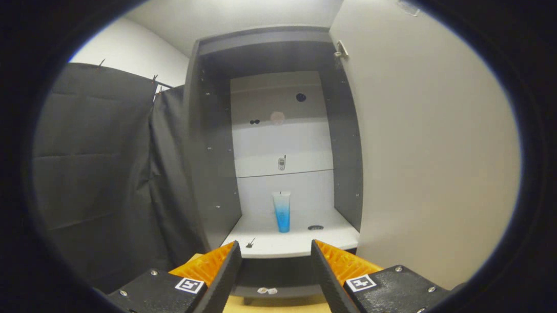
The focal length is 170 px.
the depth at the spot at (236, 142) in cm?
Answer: Approximately 58 centimeters.
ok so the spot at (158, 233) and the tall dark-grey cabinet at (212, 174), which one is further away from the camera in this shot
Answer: It would be the spot at (158, 233).
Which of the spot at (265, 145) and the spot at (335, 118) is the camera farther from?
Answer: The spot at (265, 145).
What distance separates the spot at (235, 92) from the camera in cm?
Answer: That's 59 centimeters.
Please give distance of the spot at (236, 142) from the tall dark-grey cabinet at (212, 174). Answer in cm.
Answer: Approximately 21 centimeters.
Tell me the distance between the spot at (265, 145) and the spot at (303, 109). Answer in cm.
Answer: approx 20 centimeters
